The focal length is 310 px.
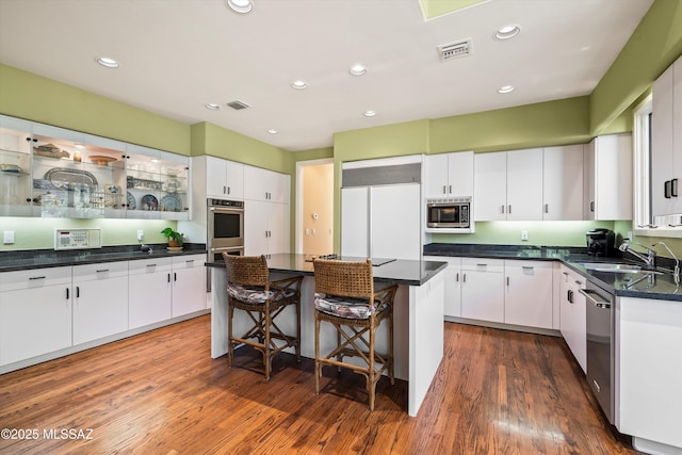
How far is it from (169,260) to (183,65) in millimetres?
2289

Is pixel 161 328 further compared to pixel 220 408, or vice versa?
pixel 161 328

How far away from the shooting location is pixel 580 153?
3682 mm

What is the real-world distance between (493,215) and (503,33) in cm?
235

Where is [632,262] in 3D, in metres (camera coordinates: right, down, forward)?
(2.75, 0.33, 2.90)

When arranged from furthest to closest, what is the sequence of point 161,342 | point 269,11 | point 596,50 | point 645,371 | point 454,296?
point 454,296
point 161,342
point 596,50
point 269,11
point 645,371

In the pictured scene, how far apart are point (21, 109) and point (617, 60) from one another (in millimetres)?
5400

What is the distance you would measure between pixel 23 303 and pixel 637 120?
587 centimetres

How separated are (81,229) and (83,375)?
67.3 inches

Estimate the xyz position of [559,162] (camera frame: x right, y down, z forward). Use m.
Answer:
(2.69, -0.80, 3.77)

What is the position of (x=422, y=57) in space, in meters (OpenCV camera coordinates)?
(0.70, -1.47, 2.66)

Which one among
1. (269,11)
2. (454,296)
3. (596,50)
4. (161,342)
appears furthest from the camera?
(454,296)

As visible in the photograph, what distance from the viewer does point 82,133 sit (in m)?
3.32

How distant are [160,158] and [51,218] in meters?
1.34

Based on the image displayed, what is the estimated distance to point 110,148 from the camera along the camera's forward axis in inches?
140

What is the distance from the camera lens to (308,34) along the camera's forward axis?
2.33m

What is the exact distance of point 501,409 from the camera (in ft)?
6.94

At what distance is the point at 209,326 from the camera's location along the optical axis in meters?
3.89

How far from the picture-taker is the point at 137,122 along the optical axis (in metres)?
3.83

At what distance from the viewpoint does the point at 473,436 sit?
1.85 meters

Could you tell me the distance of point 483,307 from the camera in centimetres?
384

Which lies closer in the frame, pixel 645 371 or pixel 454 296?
pixel 645 371

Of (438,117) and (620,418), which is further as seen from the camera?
(438,117)
